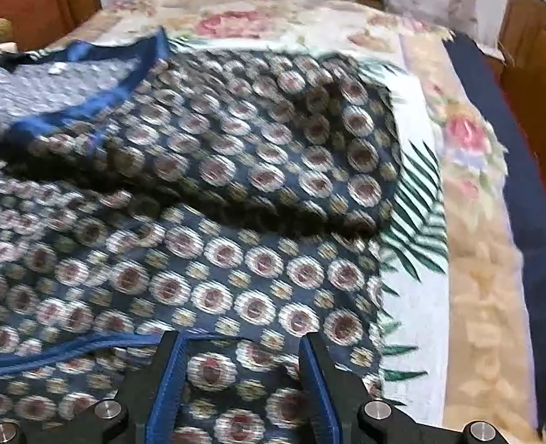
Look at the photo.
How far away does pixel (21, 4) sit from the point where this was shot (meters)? 0.848 meters.
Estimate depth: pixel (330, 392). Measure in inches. 3.3 inches.
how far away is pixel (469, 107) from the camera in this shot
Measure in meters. 0.850 meters.
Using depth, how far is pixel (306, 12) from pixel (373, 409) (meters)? 1.443 meters.
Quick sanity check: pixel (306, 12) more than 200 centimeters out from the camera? No.
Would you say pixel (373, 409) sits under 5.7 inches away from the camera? Yes.
